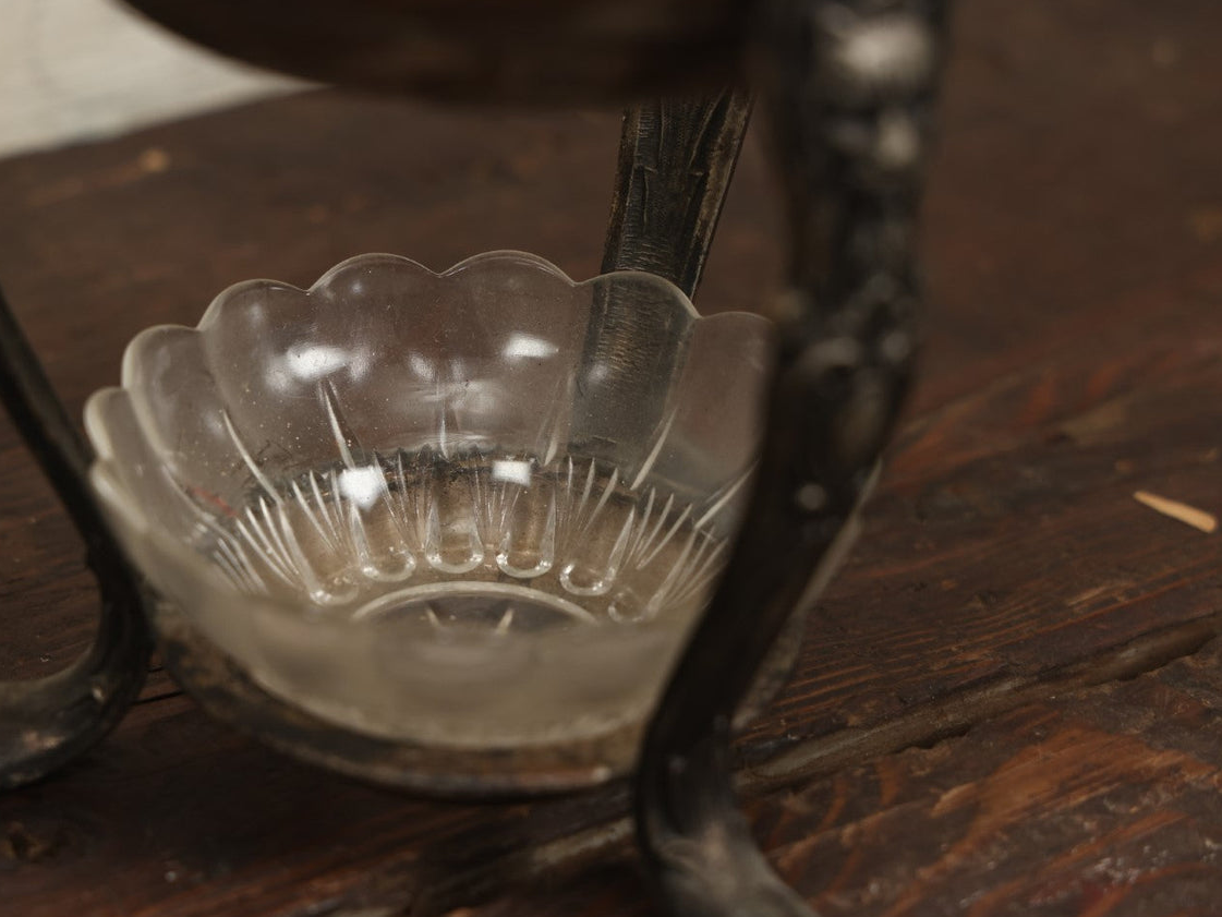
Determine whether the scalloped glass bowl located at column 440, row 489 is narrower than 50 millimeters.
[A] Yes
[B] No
[B]

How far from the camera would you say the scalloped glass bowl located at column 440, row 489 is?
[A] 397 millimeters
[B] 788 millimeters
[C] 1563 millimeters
[A]

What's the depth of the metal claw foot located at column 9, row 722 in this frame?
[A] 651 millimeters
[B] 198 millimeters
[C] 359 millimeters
[C]

